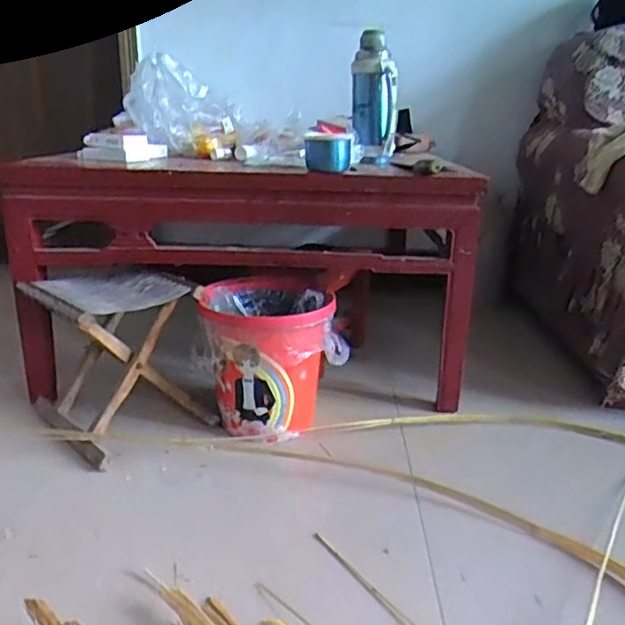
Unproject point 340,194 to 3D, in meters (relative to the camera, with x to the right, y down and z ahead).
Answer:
(0.059, -0.252, 1.301)

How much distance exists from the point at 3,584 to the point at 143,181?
31.16 inches

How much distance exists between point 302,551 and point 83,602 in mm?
305

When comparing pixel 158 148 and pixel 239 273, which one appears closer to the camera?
pixel 239 273

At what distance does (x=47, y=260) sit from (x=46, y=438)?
394 mm

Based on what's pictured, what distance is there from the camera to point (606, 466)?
49.17 inches

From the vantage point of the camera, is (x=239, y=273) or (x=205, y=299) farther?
(x=239, y=273)

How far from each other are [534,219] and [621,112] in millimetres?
477

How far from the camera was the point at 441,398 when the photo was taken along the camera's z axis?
132.8cm

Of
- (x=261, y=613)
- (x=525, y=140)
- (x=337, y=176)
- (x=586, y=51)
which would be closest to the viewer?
(x=261, y=613)

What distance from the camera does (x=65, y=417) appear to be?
4.179ft

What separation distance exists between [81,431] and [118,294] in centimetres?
28.3

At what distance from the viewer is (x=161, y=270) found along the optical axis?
4.376 feet

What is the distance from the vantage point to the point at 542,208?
1.844 meters

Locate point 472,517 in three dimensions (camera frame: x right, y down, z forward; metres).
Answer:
(0.261, 0.335, 0.992)

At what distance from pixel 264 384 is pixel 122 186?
51.7cm

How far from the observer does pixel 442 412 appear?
1.316 meters

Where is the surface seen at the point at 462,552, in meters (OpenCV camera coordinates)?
(0.223, 0.356, 0.901)

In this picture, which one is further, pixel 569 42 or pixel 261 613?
pixel 569 42

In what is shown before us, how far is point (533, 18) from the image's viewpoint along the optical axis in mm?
2049

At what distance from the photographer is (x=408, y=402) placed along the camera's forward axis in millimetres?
1379

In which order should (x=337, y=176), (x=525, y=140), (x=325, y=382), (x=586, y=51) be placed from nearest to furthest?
(x=337, y=176)
(x=325, y=382)
(x=586, y=51)
(x=525, y=140)

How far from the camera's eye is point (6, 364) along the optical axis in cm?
158.3
